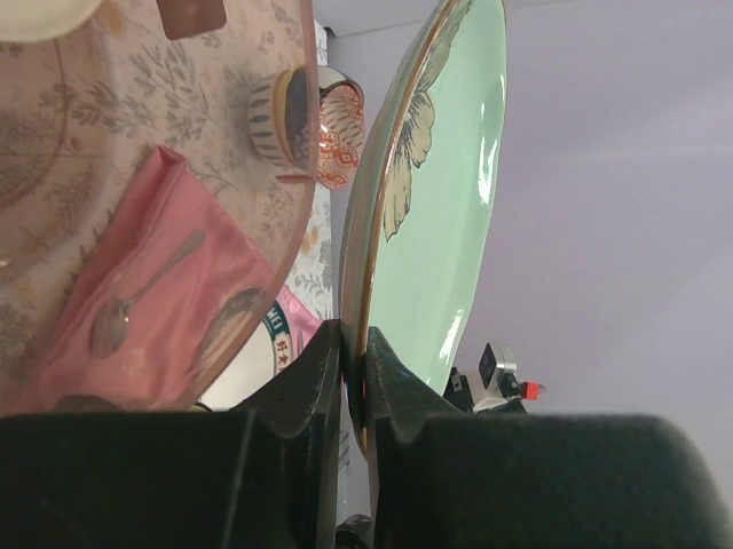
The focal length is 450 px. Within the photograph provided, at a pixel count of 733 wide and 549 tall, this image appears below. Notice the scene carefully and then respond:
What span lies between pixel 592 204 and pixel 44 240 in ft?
2.36

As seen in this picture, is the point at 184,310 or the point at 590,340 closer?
the point at 184,310

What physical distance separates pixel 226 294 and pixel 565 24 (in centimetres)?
67.2

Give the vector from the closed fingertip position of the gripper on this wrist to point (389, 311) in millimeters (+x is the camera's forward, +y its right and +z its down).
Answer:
(33, 15, -5)

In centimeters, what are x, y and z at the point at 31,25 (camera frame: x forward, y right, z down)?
(22.3, -16.3, -12.7)

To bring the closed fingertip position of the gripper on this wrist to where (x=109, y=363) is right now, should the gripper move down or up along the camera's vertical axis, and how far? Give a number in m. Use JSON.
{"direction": "down", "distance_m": 0.046}

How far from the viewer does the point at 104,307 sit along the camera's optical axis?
0.32 metres

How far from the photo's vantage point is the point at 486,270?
0.76 metres

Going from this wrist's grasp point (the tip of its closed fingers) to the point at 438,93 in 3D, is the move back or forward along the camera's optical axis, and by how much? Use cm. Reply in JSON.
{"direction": "forward", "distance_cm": 2.8}

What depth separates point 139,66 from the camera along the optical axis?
1.206ft

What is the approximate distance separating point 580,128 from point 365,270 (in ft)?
2.37

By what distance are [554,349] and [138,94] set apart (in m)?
0.68

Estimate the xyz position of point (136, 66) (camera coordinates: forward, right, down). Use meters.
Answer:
(0.365, -0.181, -0.174)

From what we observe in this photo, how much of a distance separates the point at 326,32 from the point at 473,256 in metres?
0.70

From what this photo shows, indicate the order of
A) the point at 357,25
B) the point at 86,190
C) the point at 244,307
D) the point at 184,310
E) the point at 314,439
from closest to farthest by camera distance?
the point at 314,439 → the point at 86,190 → the point at 184,310 → the point at 244,307 → the point at 357,25

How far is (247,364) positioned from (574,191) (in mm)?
566

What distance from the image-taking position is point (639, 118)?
68.1 centimetres

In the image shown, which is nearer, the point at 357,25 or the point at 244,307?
the point at 244,307

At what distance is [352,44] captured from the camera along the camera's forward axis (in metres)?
0.80

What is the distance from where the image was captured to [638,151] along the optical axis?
0.68 m

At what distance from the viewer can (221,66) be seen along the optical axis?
1.569ft

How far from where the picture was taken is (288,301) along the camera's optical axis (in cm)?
60.1

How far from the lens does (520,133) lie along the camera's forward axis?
733mm

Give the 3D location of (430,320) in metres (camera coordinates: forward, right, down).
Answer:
(0.225, 0.036, 0.021)

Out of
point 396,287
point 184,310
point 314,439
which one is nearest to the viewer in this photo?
point 314,439

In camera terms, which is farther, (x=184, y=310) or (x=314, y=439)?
(x=184, y=310)

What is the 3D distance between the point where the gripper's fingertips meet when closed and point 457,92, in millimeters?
116
